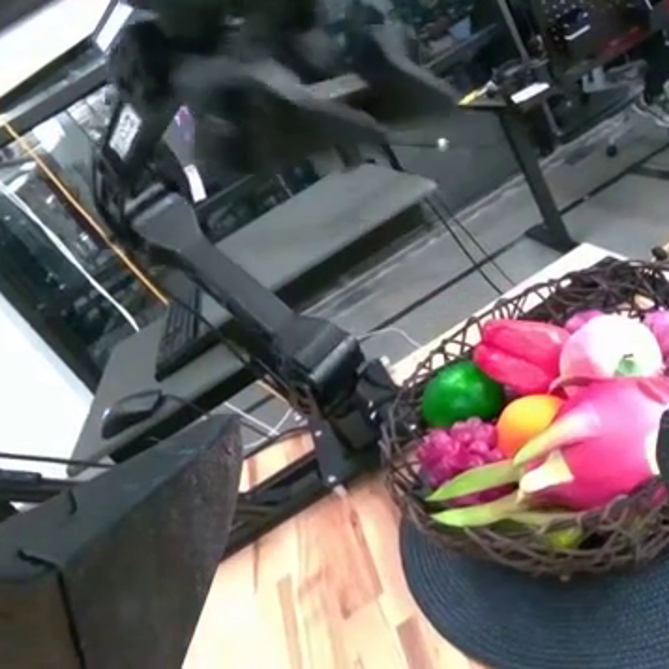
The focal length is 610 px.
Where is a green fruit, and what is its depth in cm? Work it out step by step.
Location: (461, 394)
Edges: (421, 401), (498, 385)
Span in the image = √((498 - 421)² + (401 - 385)²) = 79 px
Actual span ≈ 7.2 cm
Distance from the camera = focal length × actual span / span in the image = 610 × 7.2 / 79 = 55.6 cm
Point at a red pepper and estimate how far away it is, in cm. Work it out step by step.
Location: (516, 353)
Edges: (509, 388), (527, 321)
Span in the image = √((527 - 509)² + (388 - 321)²) = 69 px
Actual span ≈ 5.8 cm
Distance from the camera = focal length × actual span / span in the image = 610 × 5.8 / 69 = 51.3 cm
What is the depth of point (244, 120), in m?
0.37
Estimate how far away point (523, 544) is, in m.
0.39
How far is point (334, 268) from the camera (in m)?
1.03
